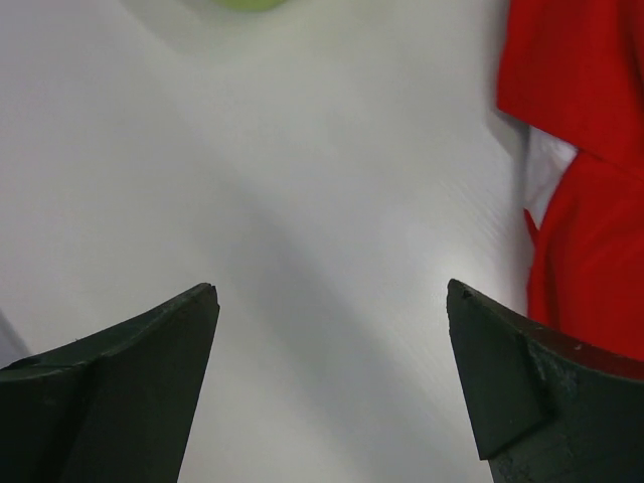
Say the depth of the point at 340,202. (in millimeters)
~318 millimeters.
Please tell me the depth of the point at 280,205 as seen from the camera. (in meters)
~0.327 meters.
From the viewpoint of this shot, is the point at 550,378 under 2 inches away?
No.
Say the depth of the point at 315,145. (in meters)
~0.320 meters.
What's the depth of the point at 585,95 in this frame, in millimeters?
~248 millimeters.
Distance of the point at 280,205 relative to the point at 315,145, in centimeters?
~5.7 centimeters.
